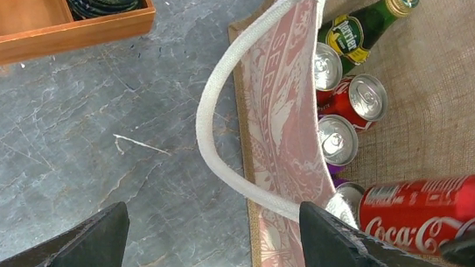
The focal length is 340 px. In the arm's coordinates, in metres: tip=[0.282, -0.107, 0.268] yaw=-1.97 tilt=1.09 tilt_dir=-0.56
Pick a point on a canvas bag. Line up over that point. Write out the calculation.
Canvas bag: at (430, 60)
Spot straight below the gripper: (147, 220)
Offset right in the image ≈ 0.261 m
Offset up in the image ≈ 0.157 m
Image right, in the arm's axes = (cos(yaw), sin(yaw)) = (cos(-1.97), sin(-1.97)) = (-0.389, -0.921)
Image up, in the arm's axes = (-sin(yaw), cos(yaw)) = (0.921, -0.389)
Move = offset right × image right + offset up × image up = 0.261 × (-0.389, -0.921) + 0.157 × (0.921, -0.389) = (0.043, -0.301) m
New position = tip + move = (0.282, -0.107) + (0.043, -0.301) = (0.325, -0.408) m
Distance to move = √(0.043² + (-0.301)²) = 0.304 m
Lined up already (within 0.02 m)? 0.304 ≥ 0.02, so no
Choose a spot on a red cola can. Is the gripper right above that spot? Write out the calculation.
Red cola can: at (416, 215)
Spot straight below the gripper: (147, 220)
Offset right in the image ≈ 0.188 m
Offset up in the image ≈ -0.001 m
Image right, in the arm's axes = (cos(yaw), sin(yaw)) = (cos(-1.97), sin(-1.97)) = (-0.389, -0.921)
Image up, in the arm's axes = (-sin(yaw), cos(yaw)) = (0.921, -0.389)
Move = offset right × image right + offset up × image up = 0.188 × (-0.389, -0.921) + (-0.001) × (0.921, -0.389) = (-0.074, -0.173) m
New position = tip + move = (0.282, -0.107) + (-0.074, -0.173) = (0.208, -0.280) m
Distance to move = √((-0.074)² + (-0.173)²) = 0.188 m
Lined up (within 0.02 m)? 0.188 ≥ 0.02, so no
